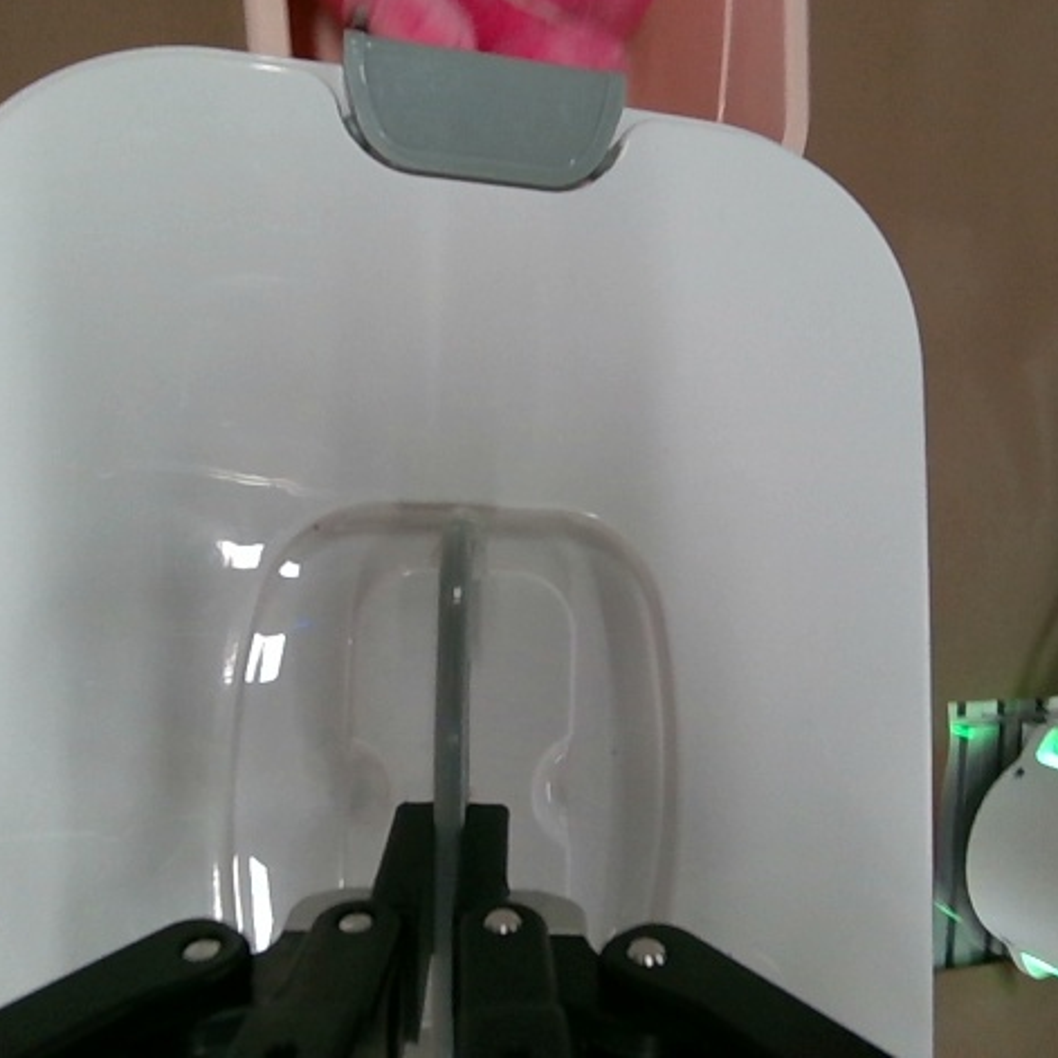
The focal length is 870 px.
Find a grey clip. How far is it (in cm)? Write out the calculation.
Position in the image: (443, 113)
Edges: (348, 95), (612, 140)
Size in pixels = √((612 - 348)² + (140 - 95)²) = 268 px
Actual size ≈ 5.6 cm
Distance = focal length × actual size / size in pixels = 870 × 5.6 / 268 = 18.2 cm
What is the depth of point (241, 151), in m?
0.174
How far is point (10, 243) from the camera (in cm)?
16.1
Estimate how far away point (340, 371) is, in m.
0.190
